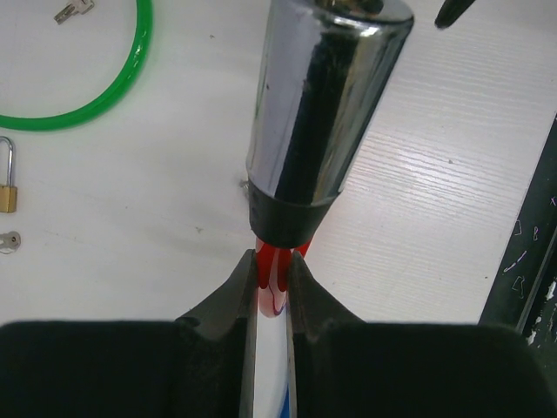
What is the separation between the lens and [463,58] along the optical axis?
273 mm

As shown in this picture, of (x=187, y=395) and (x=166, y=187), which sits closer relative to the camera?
(x=187, y=395)

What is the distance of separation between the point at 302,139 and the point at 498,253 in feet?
0.964

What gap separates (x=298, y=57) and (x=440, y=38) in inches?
10.89

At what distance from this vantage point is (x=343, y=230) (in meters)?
0.302

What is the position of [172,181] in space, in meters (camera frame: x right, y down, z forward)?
(-0.101, -0.030, 0.315)

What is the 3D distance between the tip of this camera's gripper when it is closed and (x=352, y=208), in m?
0.166

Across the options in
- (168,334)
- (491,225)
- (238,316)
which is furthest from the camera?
(491,225)

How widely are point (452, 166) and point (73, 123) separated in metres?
0.343

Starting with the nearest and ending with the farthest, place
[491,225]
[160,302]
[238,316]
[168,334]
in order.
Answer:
1. [168,334]
2. [238,316]
3. [491,225]
4. [160,302]

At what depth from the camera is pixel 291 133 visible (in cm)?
6.5

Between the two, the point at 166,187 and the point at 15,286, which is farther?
the point at 15,286

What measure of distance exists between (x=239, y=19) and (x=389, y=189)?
0.195 m

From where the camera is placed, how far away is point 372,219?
0.298 meters

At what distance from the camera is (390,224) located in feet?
0.974

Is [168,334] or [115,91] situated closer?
[168,334]

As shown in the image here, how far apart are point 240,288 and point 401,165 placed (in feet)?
0.762

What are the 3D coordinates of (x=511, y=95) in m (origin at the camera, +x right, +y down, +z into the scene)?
(0.188, -0.096, 0.273)

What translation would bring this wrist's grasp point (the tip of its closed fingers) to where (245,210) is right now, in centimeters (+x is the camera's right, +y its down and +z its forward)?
(-2.8, -2.2, 16.1)

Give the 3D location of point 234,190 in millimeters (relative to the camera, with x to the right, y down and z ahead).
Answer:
(-42, -21, 309)

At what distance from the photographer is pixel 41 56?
315 mm

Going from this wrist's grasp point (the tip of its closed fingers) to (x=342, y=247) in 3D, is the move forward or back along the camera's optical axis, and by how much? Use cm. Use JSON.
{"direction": "forward", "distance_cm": 15.5}

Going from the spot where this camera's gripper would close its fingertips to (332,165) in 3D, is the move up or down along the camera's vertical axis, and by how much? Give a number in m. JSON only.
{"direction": "up", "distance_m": 0.029}

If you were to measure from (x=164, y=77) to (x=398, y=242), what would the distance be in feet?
0.838

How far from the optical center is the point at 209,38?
0.966 ft

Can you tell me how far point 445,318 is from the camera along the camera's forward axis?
30.2cm

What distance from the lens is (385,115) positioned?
28.5 cm
